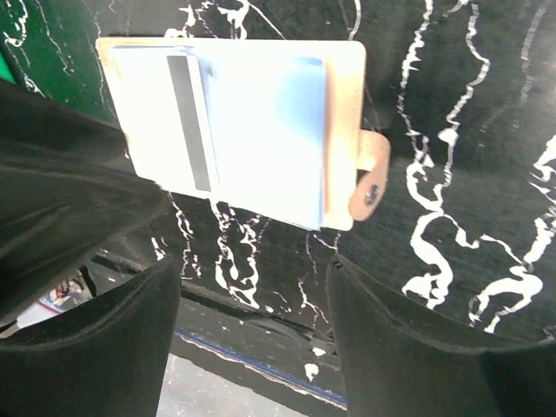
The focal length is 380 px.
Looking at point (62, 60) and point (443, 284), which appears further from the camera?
point (62, 60)

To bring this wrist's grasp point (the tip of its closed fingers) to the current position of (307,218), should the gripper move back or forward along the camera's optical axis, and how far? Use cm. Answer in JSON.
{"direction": "forward", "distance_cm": 7.1}

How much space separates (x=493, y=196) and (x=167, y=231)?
0.763 ft

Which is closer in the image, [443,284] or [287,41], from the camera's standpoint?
[287,41]

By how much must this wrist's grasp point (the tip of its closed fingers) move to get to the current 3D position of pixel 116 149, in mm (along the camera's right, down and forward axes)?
(-70, -50, 36)

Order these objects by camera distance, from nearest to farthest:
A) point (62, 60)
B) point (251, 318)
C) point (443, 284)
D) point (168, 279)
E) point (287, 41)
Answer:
point (168, 279) → point (287, 41) → point (443, 284) → point (62, 60) → point (251, 318)

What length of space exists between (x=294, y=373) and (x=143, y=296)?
295 millimetres

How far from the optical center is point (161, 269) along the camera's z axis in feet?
0.391

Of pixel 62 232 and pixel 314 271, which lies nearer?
pixel 62 232

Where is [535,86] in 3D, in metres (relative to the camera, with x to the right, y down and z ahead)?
(0.098, -0.047, 0.149)

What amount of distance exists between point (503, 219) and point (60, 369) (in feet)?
0.629

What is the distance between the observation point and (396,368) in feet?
0.250

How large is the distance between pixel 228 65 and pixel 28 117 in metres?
0.095

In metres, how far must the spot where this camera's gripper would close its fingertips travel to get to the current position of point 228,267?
0.157

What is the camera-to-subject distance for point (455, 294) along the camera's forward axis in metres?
0.221

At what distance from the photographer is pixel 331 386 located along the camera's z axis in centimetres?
34.2

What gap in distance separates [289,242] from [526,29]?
0.543ft

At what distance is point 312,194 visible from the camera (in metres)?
0.208

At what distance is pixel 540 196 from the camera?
17.1 centimetres

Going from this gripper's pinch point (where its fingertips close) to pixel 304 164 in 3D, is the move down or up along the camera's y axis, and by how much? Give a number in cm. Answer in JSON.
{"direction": "up", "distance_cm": 4.3}

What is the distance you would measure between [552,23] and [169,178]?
209 mm

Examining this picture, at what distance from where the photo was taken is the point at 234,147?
0.214m

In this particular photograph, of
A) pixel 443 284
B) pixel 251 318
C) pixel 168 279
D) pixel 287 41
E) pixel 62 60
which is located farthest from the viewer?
pixel 251 318

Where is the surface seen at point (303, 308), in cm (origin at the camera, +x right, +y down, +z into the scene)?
(1.9, 7.7, 29.0)

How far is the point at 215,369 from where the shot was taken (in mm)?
419

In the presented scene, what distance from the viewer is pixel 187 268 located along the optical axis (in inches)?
12.94

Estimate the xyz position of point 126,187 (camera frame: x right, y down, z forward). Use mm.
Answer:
(-56, -8, 136)
